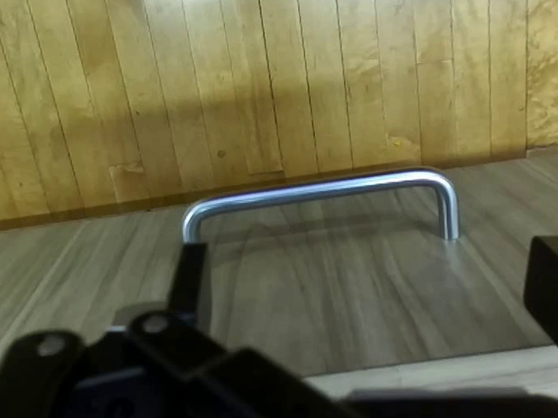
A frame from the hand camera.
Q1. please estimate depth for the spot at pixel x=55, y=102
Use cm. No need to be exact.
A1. Approx. 93 cm.

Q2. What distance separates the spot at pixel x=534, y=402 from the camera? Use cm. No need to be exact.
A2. Approx. 10 cm.

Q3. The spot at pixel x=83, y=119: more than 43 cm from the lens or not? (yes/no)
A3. Yes.

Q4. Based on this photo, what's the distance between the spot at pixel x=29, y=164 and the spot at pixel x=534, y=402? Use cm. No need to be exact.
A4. Approx. 99 cm.

